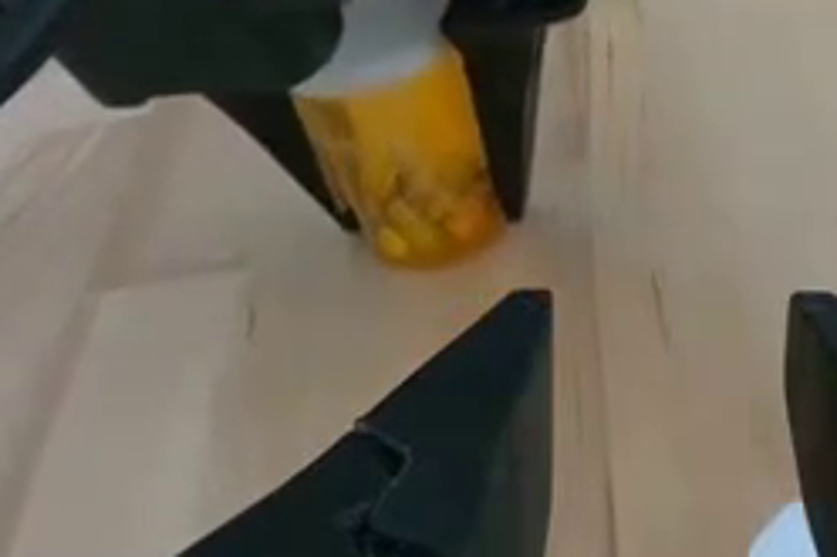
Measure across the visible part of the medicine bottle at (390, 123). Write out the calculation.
Physical size ~ 3.9 cm
Edges: (312, 141), (474, 105)
Apparent size = sqrt((474 - 312)**2 + (141 - 105)**2) = 166 px
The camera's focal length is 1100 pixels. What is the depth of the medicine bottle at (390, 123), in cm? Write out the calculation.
Depth = focal length * physical size / apparent size = 1100 * 3.9 / 166 = 25.8 cm
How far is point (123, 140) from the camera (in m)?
0.342
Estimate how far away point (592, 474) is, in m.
0.224
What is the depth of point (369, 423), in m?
0.075
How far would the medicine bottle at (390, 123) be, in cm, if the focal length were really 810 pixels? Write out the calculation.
Depth = focal length * physical size / apparent size = 810 * 3.9 / 166 = 19.0 cm
